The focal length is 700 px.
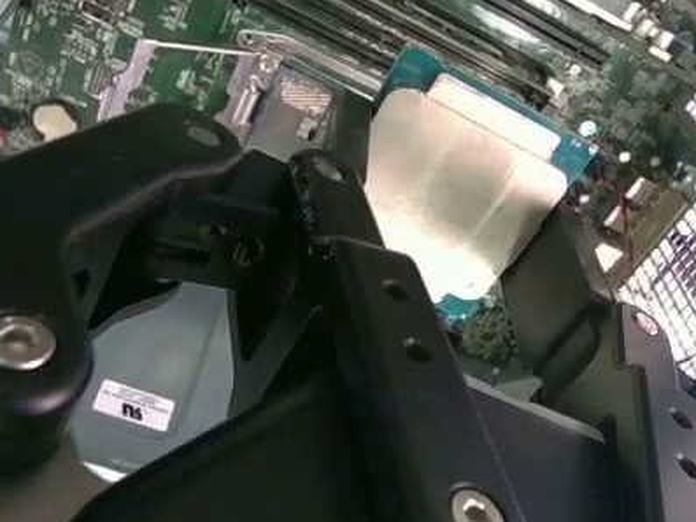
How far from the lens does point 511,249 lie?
148 mm

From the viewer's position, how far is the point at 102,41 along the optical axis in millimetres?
318

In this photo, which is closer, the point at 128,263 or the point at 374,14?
the point at 128,263

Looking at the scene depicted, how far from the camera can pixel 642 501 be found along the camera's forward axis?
7.7cm

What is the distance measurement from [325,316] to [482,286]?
7.4 centimetres

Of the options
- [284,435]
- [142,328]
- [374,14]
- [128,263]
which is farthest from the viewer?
[142,328]

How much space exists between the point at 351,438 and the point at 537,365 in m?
0.07

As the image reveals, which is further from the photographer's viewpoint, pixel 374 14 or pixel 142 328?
pixel 142 328

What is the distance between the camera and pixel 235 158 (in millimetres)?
107

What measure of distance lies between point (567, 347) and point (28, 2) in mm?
287

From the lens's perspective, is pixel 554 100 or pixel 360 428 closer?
pixel 360 428

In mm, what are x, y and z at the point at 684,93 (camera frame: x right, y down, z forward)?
(158, -78, 308)

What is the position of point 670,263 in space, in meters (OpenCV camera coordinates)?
(0.147, 0.001, 0.306)

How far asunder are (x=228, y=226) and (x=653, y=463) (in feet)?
0.21

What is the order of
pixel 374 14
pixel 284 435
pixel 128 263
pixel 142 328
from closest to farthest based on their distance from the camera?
pixel 284 435 → pixel 128 263 → pixel 374 14 → pixel 142 328

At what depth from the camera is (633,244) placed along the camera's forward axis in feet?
1.10

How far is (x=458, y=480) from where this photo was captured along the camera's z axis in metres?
0.07

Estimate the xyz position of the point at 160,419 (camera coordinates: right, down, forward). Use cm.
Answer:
(-7.6, 6.4, 29.3)

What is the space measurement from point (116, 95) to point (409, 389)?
0.779 ft

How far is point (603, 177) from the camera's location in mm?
339

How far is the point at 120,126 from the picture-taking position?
0.10 metres

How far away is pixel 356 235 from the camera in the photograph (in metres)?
0.10

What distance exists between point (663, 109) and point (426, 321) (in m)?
0.29
